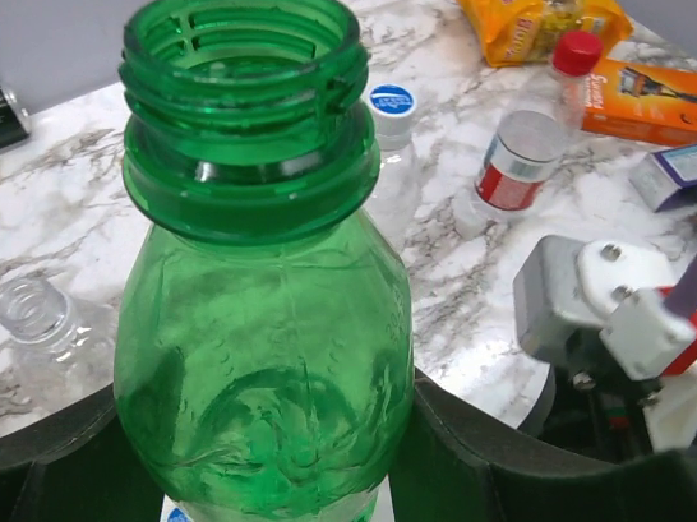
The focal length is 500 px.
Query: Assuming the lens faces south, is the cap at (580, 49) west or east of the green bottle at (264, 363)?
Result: west
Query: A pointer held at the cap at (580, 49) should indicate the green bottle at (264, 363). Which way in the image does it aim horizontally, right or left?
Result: left
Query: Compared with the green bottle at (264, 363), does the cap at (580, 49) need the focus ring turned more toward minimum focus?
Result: no
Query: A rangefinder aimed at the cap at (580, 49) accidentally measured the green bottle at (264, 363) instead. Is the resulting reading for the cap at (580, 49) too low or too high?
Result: too low
